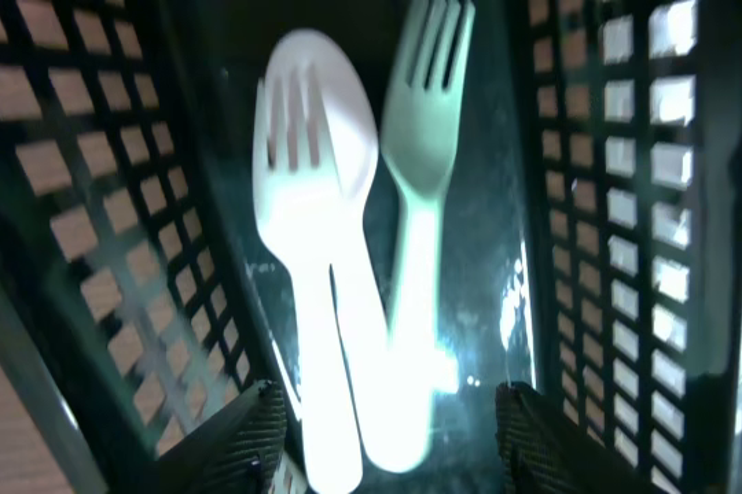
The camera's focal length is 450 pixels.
**The white spoon at <304, 48> on the left side of the tool? True or false?**
True.

**If I wanted my jaws lined up with the fork at <298, 196>, how far would I slide sideways, in meters? Count right as positive.**
-0.022

**Along the gripper's pointing direction, how far is the fingertip plane from the fork at <298, 196>, in meters?**
0.047

**How far does the TCP still need to travel forward to reach the level of the white spoon at <304, 48>, in meters?**
0.059

**Work out whether, in its camera frame, the gripper shifts up or down to point straight at the white spoon at <304, 48>.**
up

